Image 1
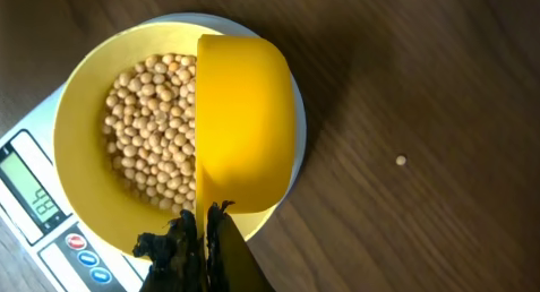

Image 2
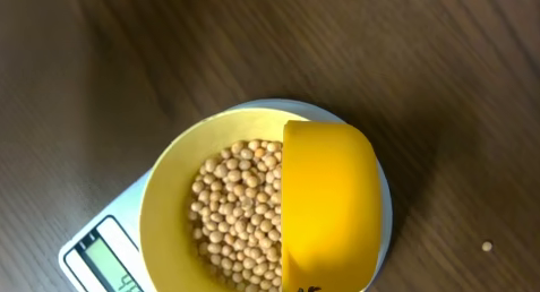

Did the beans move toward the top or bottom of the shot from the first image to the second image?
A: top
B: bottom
B

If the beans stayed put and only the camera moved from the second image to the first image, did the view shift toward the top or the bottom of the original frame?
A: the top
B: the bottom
B

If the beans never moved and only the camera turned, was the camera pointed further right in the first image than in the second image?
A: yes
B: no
A

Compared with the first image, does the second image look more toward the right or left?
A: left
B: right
A

